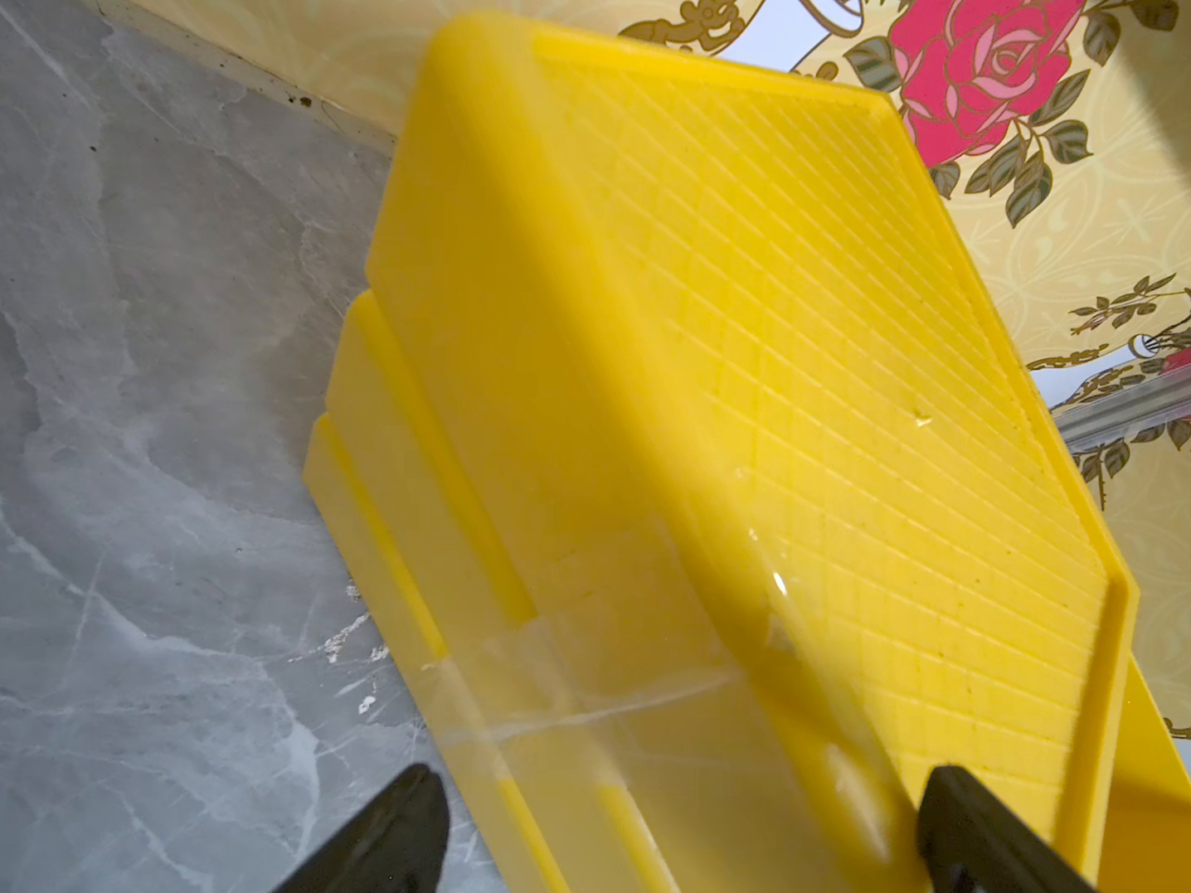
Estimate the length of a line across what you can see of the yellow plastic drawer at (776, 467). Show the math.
True span ≈ 23.4 cm
Endpoints: (425, 644), (1012, 348)
Span in the image = sqrt((1012 - 425)^2 + (644 - 348)^2) = 657 px
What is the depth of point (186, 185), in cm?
26.2
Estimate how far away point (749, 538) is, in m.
0.09
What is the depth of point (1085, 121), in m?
0.38
